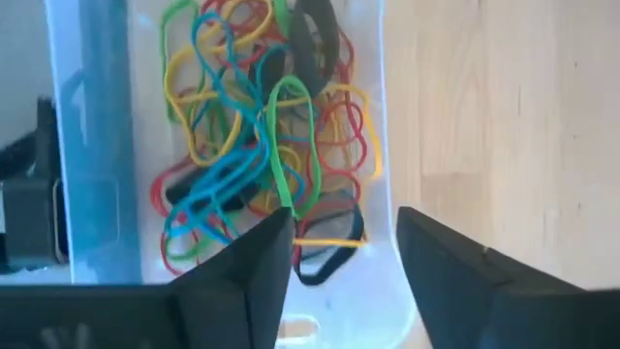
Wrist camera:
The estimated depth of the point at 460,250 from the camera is 0.08 m.
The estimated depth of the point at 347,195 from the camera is 0.20 m.
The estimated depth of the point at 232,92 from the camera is 0.18 m.
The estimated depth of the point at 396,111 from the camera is 0.20 m.
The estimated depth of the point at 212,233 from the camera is 0.18 m.
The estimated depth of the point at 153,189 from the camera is 0.20 m.
